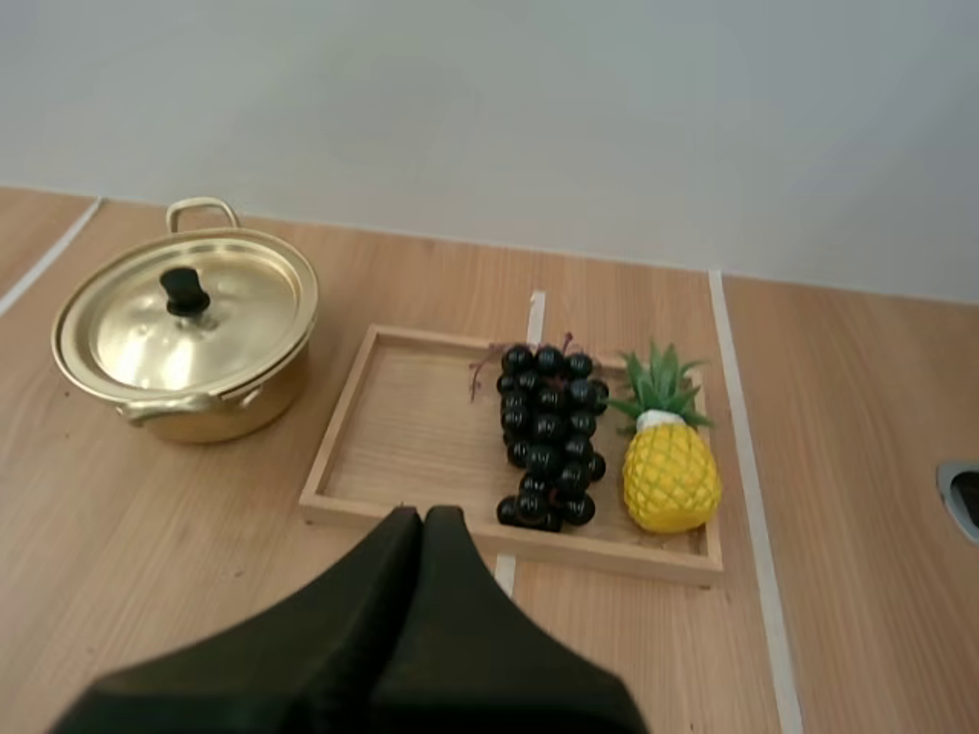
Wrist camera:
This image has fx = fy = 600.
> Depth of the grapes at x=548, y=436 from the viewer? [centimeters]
Around 37.0 centimeters
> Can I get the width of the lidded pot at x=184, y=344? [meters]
Around 0.168 meters
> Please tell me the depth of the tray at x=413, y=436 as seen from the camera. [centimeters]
Around 42.0 centimeters
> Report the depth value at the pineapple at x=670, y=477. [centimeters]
Around 34.4 centimeters
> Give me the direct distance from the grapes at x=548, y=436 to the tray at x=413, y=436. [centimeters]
Around 10.4 centimeters
